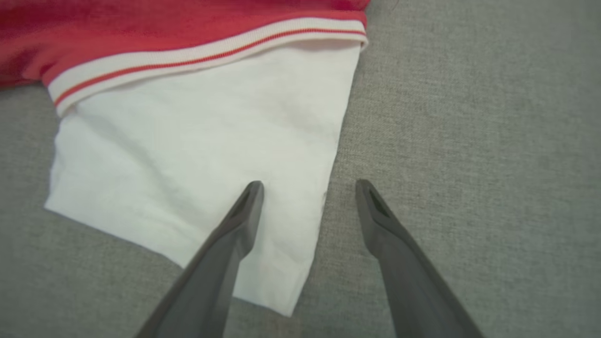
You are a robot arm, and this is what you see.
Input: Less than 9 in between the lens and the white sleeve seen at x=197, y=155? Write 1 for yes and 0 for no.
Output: 1
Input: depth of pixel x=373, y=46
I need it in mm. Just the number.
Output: 132
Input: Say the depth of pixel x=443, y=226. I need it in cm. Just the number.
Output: 10.1
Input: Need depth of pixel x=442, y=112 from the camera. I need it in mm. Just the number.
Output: 118
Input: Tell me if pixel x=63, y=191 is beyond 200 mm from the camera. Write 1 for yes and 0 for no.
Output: 0
